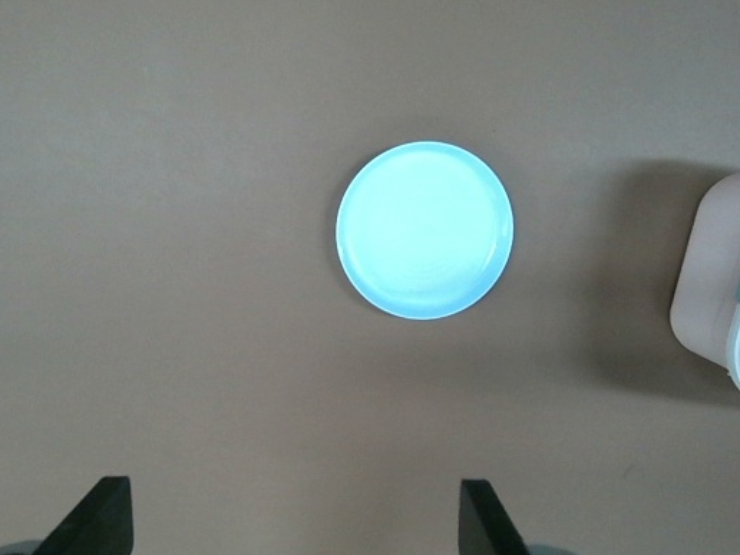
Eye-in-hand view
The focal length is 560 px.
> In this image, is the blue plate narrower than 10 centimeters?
no
